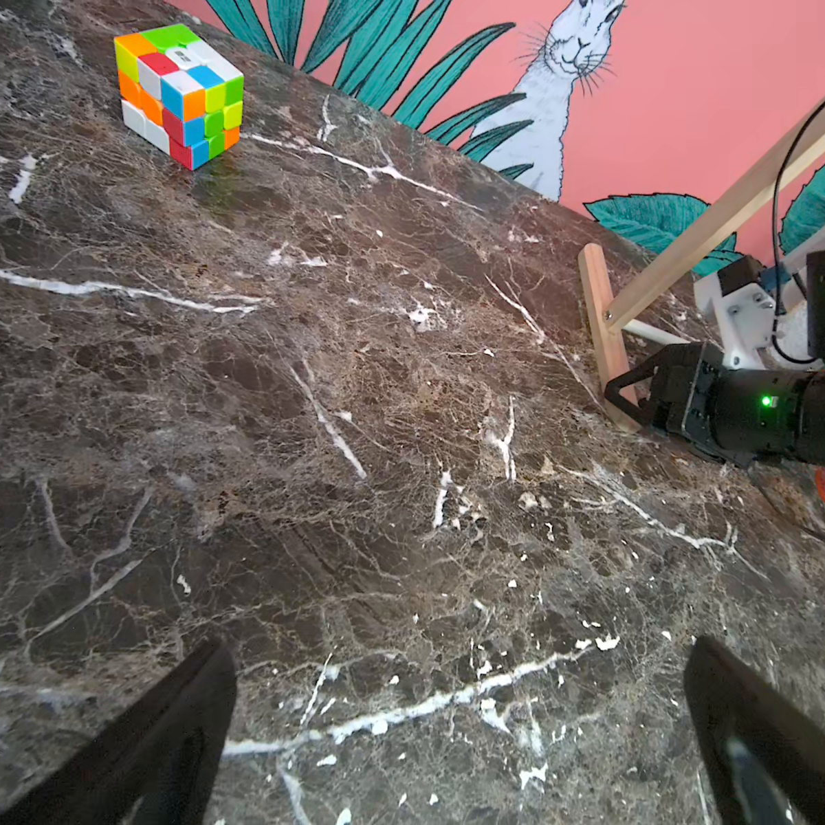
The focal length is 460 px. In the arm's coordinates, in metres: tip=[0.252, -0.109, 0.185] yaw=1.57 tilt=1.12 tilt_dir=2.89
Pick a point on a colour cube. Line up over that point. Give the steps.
Colour cube: pixel (179, 84)
Where the gripper would land: (291, 700)
Error right in the image ≈ -0.141 m
Error up in the image ≈ 0.318 m
Image right, in the arm's axes = (cos(yaw), sin(yaw)) = (cos(1.57), sin(1.57)) = (0.001, 1.000)
Image up, in the arm's axes = (-sin(yaw), cos(yaw)) = (-1.000, 0.001)
Move = error right × image right + error up × image up = -0.141 × (0.001, 1.000) + 0.318 × (-1.000, 0.001) = (-0.318, -0.141) m
Target = tip + move = (0.252, -0.109) + (-0.318, -0.141) = (-0.066, -0.250) m
Distance to move = √((-0.318)² + (-0.141)²) = 0.348 m
Lined up before the move (within 0.02 m)? 0.348 ≥ 0.02, so no
